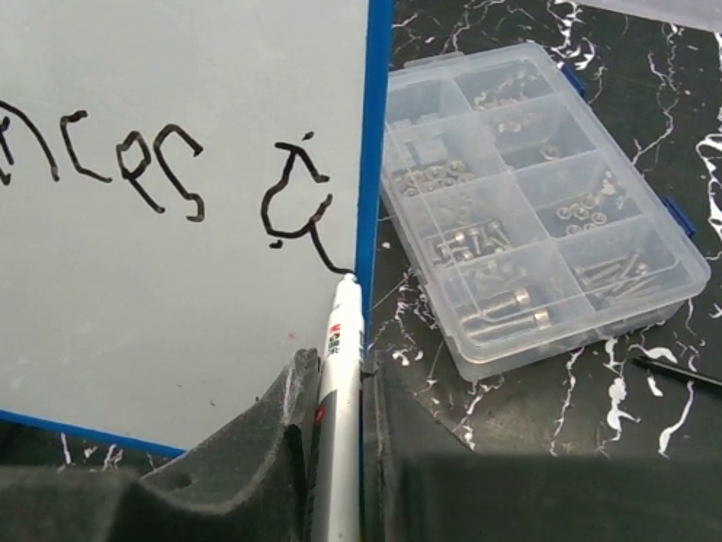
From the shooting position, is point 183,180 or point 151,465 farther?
point 151,465

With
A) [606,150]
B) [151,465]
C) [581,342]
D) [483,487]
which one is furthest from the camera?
[606,150]

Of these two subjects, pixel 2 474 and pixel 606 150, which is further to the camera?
pixel 606 150

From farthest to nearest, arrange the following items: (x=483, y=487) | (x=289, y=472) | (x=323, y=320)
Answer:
(x=323, y=320) → (x=289, y=472) → (x=483, y=487)

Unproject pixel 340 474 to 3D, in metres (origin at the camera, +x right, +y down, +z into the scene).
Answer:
(-0.003, 0.031, 0.095)

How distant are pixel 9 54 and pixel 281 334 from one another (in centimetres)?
11.8

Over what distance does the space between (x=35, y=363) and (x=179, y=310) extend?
85 mm

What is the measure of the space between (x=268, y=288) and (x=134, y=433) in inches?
4.54

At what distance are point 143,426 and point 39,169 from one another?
0.121 metres

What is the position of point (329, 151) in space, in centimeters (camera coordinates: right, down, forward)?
(-0.9, -3.3, 17.6)

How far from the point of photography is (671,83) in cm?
45.5

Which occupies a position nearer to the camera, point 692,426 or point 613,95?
point 692,426

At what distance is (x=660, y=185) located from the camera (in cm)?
40.2

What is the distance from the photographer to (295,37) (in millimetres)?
160

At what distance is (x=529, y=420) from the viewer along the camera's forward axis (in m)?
0.314

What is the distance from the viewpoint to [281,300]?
0.698ft

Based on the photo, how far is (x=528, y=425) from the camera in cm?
31.3

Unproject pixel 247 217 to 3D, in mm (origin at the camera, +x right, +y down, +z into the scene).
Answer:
(-35, -16, 196)

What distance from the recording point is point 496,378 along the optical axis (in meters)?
0.327

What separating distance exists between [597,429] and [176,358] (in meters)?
0.206

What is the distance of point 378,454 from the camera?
0.275 feet

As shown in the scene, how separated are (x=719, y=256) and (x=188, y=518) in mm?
399

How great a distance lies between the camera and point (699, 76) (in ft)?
1.504
